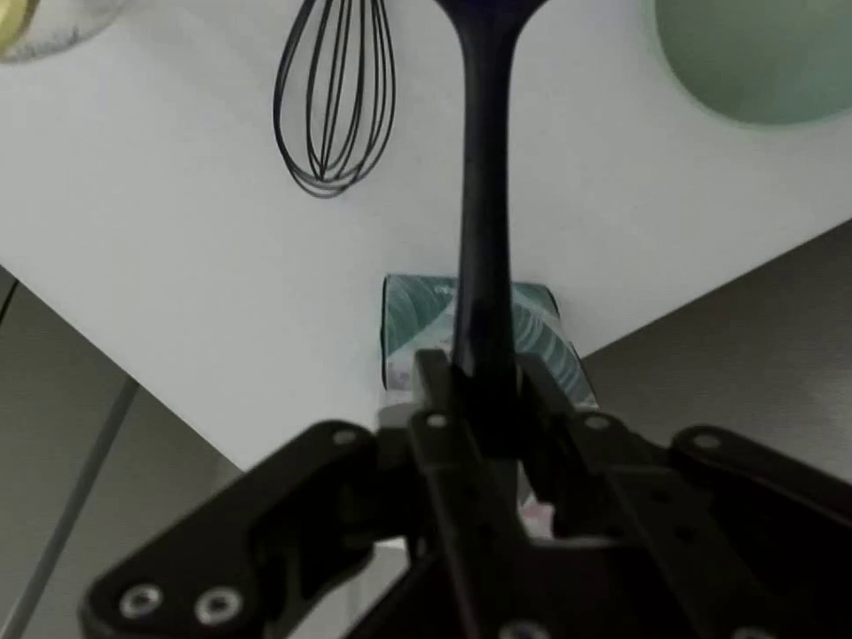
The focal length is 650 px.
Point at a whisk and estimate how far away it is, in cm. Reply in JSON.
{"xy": [353, 118], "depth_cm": 39.1}
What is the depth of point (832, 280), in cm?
62.0
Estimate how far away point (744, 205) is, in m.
0.418
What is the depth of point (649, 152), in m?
0.400
